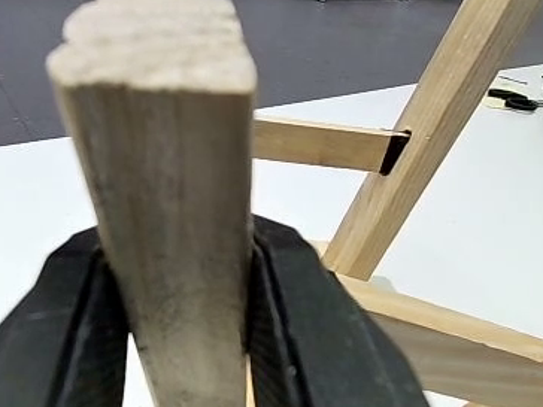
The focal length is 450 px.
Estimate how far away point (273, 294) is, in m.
0.068
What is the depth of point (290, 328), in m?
0.060
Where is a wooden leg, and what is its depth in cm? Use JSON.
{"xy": [498, 8], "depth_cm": 19.4}
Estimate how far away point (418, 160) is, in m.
0.234
